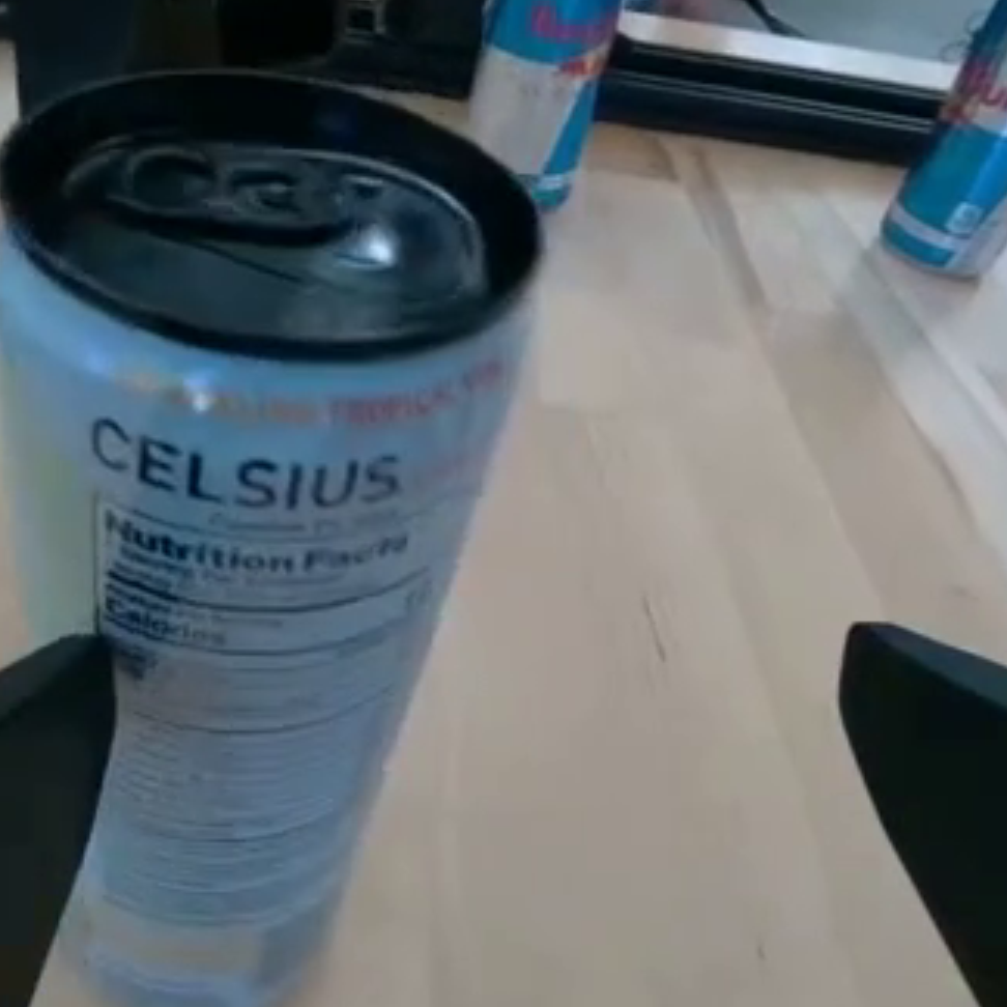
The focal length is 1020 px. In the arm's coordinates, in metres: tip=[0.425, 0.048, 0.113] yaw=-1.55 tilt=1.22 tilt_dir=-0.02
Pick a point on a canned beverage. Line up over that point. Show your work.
Canned beverage: pixel (268, 243)
Where the gripper would land: below the image
Gap right in the image ≈ -0.027 m
Gap up in the image ≈ 0.019 m
Image right, in the arm's axes = (cos(yaw), sin(yaw)) = (cos(-1.55), sin(-1.55)) = (0.021, -1.000)
Image up, in the arm's axes = (-sin(yaw), cos(yaw)) = (1.000, 0.021)
Move = gap right × image right + gap up × image up = -0.027 × (0.021, -1.000) + 0.019 × (1.000, 0.021) = (0.018, 0.027) m
Target = tip + move = (0.425, 0.048) + (0.018, 0.027) = (0.443, 0.075) m
Length of the move = √(0.018² + 0.027²) = 0.032 m
Lined up already (within 0.02 m)? 0.032 ≥ 0.02, so no
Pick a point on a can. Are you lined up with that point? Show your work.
Can: pixel (539, 23)
Where the gripper would land: below the image
Gap right in the image ≈ 0.051 m
Gap up in the image ≈ 0.340 m
Image right, in the arm's axes = (cos(yaw), sin(yaw)) = (cos(-1.55), sin(-1.55)) = (0.021, -1.000)
Image up, in the arm's axes = (-sin(yaw), cos(yaw)) = (1.000, 0.021)
Move = gap right × image right + gap up × image up = 0.051 × (0.021, -1.000) + 0.340 × (1.000, 0.021) = (0.341, -0.044) m
Target = tip + move = (0.425, 0.048) + (0.341, -0.044) = (0.766, 0.004) m
Length of the move = √(0.341² + (-0.044)²) = 0.344 m
Lined up (within 0.02 m)? 0.344 ≥ 0.02, so no
